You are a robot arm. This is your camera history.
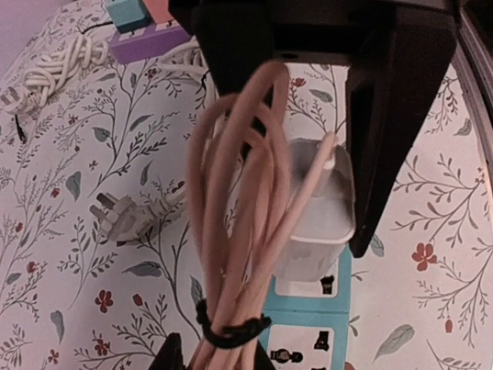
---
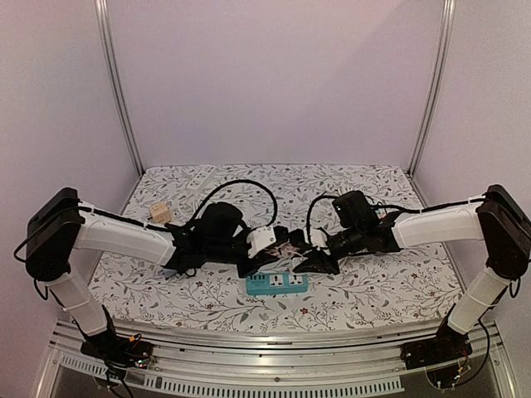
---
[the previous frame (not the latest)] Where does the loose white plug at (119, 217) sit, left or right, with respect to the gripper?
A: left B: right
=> A
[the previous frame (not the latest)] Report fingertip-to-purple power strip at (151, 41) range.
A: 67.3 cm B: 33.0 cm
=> B
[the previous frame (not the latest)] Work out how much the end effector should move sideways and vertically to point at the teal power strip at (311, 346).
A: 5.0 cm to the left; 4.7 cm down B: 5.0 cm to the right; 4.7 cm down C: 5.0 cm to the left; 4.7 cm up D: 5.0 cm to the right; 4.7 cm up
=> B
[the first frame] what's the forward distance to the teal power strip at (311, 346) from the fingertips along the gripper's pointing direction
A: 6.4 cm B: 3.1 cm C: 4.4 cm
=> B
